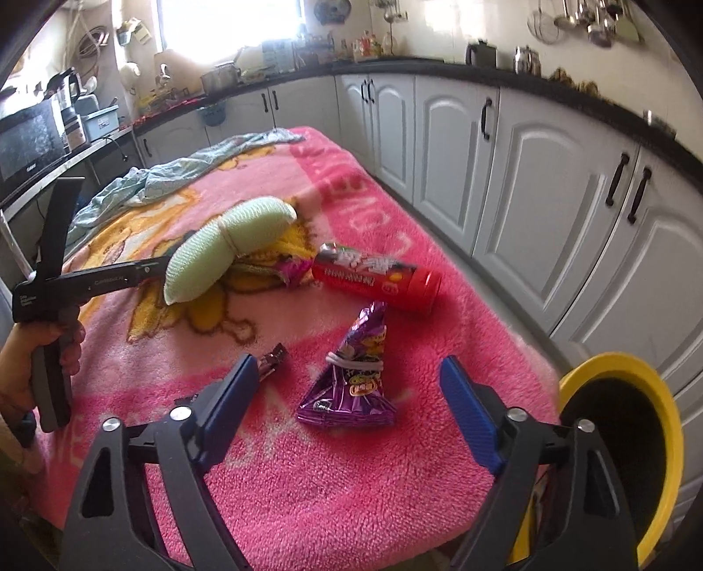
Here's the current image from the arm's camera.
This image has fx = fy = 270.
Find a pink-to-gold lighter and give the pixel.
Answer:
This photo doesn't show any pink-to-gold lighter.
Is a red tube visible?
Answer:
yep
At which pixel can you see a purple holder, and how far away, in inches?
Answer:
I don't see the purple holder anywhere in the frame.
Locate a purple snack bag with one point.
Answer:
[352, 381]
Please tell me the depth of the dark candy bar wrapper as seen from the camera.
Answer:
6.1 inches.
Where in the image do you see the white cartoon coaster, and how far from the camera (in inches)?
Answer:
I don't see a white cartoon coaster.
